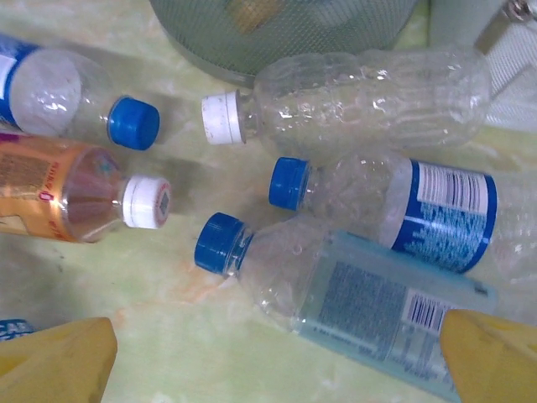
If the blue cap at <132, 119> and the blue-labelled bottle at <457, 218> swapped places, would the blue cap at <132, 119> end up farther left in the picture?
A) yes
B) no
B)
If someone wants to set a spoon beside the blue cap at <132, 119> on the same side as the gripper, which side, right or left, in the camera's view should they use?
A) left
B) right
B)
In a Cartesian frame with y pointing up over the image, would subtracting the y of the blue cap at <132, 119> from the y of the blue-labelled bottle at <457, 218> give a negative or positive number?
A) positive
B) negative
B)
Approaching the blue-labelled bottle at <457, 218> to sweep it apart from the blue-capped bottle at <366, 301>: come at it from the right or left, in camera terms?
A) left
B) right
A)
